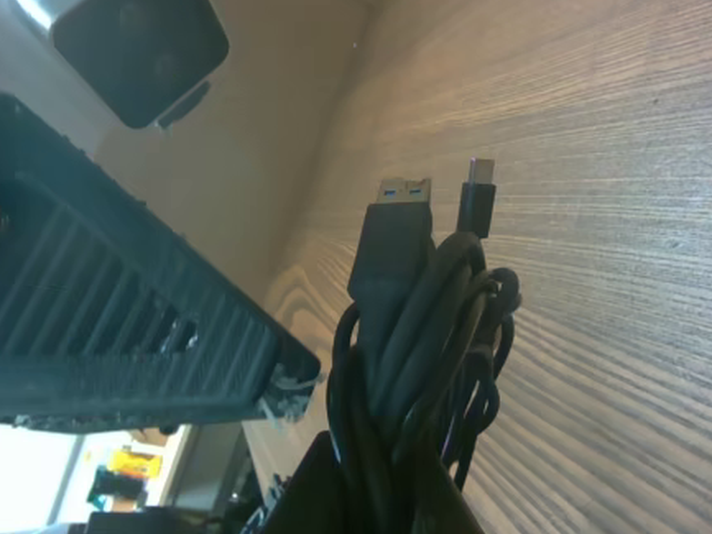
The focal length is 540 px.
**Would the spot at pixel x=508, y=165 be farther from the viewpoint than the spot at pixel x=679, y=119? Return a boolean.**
true

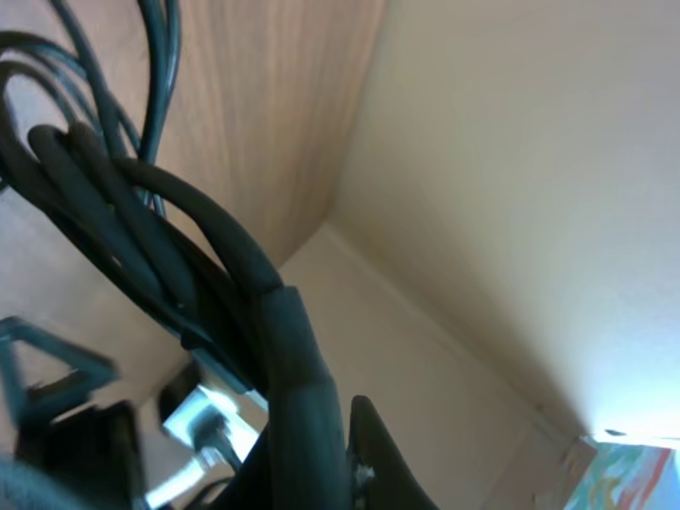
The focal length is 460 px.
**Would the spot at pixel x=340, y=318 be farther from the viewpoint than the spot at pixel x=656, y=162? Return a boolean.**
true

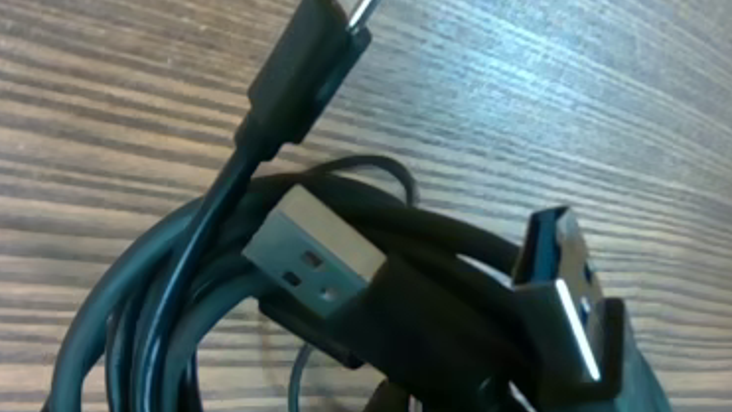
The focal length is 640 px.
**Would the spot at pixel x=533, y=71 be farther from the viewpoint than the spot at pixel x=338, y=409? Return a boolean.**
false

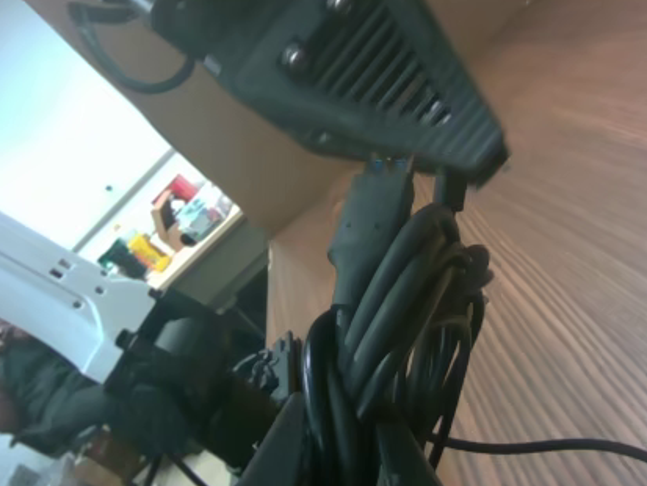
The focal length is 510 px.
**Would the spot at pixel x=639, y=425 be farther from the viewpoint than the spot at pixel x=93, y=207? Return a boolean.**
false

